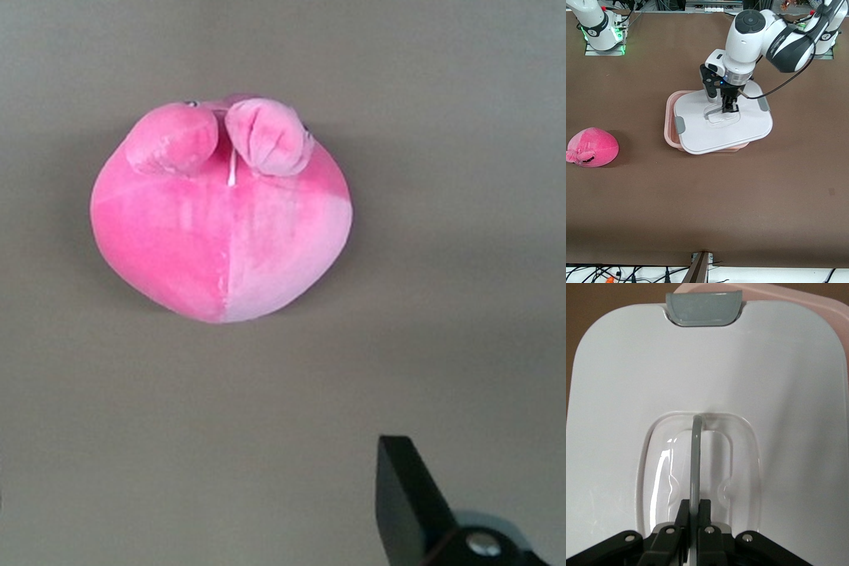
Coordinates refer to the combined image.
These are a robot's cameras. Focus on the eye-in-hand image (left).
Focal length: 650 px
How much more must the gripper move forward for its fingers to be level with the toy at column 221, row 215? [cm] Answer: 24.8 cm along the approach axis.
